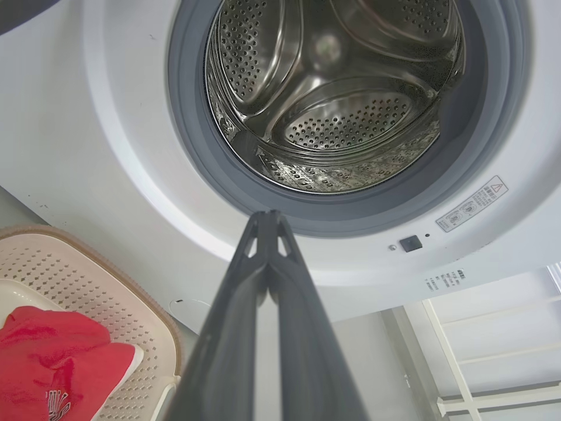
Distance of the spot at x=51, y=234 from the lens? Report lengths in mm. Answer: 341 mm.
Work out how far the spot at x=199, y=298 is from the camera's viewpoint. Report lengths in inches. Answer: 19.7 in.
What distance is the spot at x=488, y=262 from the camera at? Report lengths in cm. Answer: 35.7 cm.
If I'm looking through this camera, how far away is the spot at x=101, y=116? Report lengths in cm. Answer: 31.3 cm.
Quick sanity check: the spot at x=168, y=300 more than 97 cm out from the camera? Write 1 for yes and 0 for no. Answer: 0
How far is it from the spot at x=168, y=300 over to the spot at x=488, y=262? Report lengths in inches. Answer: 19.7 in.
